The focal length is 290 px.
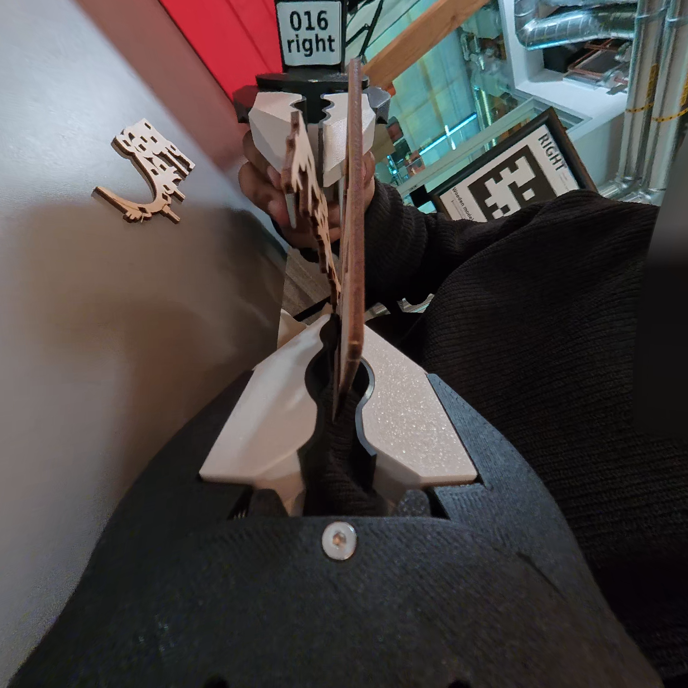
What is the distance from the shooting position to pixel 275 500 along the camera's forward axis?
0.06m

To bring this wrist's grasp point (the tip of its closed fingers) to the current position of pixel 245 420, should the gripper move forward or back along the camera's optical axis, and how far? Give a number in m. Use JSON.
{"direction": "back", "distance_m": 0.075}

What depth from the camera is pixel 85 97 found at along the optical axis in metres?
0.14

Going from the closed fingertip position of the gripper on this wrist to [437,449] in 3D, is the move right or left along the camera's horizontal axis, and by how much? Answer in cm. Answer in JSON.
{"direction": "right", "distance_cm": 2.3}

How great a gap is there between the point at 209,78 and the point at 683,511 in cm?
50.1

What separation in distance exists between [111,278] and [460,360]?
0.25 metres

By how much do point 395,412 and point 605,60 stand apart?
4246 mm

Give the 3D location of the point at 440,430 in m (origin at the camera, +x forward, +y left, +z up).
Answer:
(0.075, -0.025, -0.022)

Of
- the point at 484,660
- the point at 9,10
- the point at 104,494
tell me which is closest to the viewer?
the point at 484,660

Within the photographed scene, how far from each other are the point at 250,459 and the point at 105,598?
0.03 metres

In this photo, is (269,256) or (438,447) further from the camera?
(269,256)

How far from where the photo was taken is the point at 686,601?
0.16 metres

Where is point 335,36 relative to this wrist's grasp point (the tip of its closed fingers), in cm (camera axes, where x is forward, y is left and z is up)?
(3.6, 0.6, 18.6)

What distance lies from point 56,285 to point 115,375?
0.04m

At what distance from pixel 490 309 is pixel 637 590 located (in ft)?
0.70

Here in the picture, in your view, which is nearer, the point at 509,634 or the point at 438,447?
the point at 509,634

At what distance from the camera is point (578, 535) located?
0.632ft

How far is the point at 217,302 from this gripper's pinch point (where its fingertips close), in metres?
0.07

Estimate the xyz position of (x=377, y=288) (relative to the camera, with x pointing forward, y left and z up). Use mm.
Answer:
(381, -44, 73)

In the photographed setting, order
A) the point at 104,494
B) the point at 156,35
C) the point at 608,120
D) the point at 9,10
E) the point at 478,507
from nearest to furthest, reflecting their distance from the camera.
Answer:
the point at 478,507, the point at 104,494, the point at 9,10, the point at 156,35, the point at 608,120

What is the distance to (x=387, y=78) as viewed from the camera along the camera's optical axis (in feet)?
7.32

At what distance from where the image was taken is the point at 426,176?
11.654 ft

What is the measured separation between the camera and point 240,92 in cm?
16.1

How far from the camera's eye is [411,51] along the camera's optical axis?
83.52 inches

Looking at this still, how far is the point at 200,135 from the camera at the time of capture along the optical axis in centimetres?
22.3

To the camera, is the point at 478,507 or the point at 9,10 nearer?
the point at 478,507

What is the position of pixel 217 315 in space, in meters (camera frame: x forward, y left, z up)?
(0.161, 0.071, 0.016)
